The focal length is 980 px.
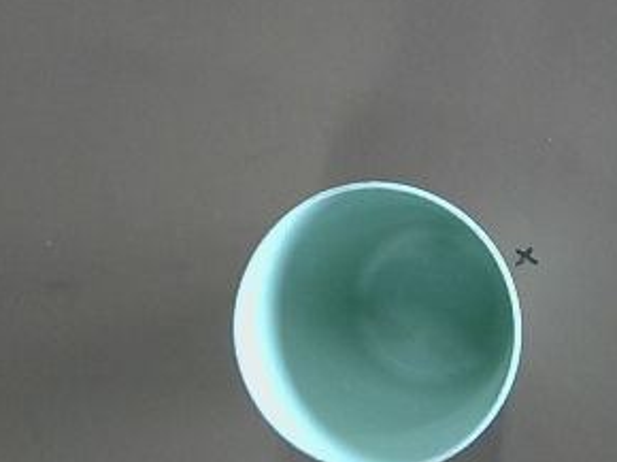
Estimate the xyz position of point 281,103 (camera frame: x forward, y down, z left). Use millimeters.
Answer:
(353, -46, 9)

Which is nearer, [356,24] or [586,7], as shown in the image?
[586,7]

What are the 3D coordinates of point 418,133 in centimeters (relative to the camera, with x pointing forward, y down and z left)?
(33.8, -3.4, -3.8)

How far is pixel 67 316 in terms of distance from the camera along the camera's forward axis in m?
0.381

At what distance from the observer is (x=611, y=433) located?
1.048 ft

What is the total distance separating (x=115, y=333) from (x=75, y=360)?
1.9 centimetres

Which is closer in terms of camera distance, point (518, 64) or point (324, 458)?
point (324, 458)

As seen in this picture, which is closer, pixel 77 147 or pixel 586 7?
pixel 586 7

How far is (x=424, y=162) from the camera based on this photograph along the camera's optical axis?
338 mm

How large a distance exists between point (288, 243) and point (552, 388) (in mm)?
110

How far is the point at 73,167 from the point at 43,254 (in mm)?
35

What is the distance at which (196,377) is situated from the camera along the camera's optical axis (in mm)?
365

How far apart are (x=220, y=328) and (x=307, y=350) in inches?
2.51

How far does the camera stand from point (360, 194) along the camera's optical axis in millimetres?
265

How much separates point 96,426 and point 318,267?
0.391 ft

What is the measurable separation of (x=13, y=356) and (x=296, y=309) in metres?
0.137

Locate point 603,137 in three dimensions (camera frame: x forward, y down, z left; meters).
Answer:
(0.319, -0.031, -0.098)

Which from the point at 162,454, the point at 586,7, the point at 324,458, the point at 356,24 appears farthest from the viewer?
the point at 162,454

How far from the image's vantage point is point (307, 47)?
35.0 cm

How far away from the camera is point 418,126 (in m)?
0.338

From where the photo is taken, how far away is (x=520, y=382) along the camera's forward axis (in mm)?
328

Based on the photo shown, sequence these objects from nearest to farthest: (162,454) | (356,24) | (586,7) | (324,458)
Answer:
(324,458) < (586,7) < (356,24) < (162,454)

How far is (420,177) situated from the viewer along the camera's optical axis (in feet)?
1.110
